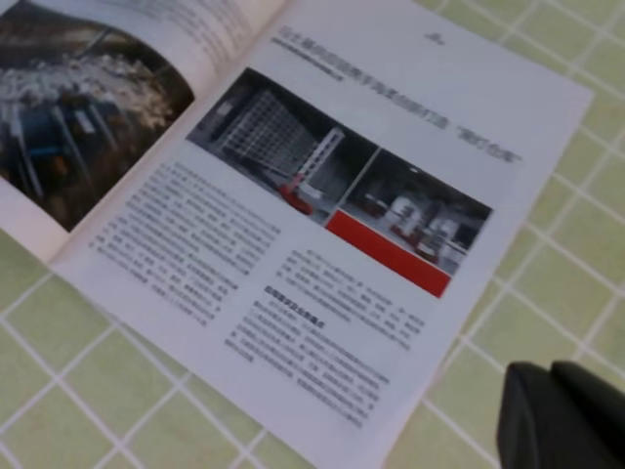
How far back from the lens is the spot at (581, 191)? A rough figure will do.
350 mm
Tell me the distance from the camera to the spot at (54, 327). A rough figure will do.
308 mm
How far is the spot at (138, 38) from the spot at (128, 17)? A rough figure will do.
18 mm
Tell me the distance from the camera to the spot at (128, 17). A rough figure will do.
371 mm
Give me the direct distance from the spot at (54, 327) to the spot at (469, 272). A rough figure will do.
222 mm
Could you estimate how far the spot at (309, 340) is from the camera? A rough figure will do.
310 mm
